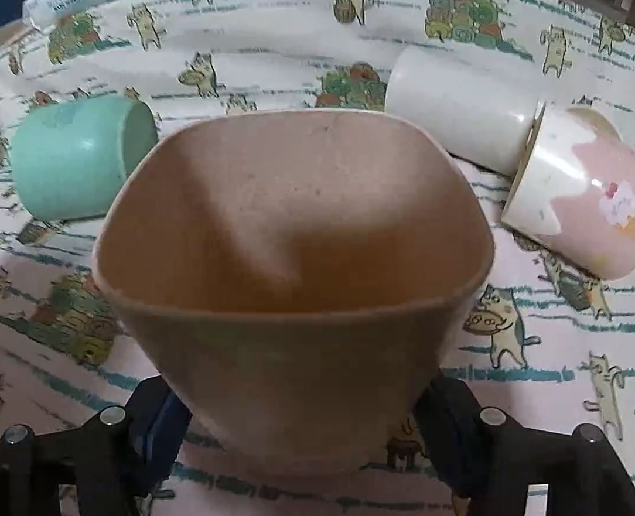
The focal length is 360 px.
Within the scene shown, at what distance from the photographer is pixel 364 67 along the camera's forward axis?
292 mm

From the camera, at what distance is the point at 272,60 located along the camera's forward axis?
0.973 feet

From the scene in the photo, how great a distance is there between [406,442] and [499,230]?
14.9cm

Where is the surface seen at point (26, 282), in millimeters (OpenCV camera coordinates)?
(-204, 18, 192)

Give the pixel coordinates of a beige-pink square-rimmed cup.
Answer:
[291, 255]

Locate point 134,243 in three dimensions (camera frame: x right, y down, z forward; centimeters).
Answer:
(-4.3, -0.3, 7.8)

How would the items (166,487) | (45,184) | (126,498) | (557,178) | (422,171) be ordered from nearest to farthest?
(126,498) < (422,171) < (166,487) < (557,178) < (45,184)

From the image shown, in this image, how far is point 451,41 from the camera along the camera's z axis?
0.26 metres

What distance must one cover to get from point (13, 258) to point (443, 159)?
0.976ft

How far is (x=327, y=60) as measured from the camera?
292mm

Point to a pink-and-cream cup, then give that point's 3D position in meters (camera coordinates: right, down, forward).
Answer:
(590, 201), at (0.142, -0.028, 0.146)

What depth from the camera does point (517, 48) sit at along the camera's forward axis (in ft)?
0.83

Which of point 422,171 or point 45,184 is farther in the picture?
point 45,184

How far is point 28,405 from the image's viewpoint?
0.437 feet

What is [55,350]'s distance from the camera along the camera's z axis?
15.8 centimetres

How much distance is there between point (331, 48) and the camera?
281mm

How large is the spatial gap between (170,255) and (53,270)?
0.17 meters

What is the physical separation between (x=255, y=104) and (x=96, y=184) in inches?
7.64

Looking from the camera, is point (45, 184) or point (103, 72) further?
point (103, 72)
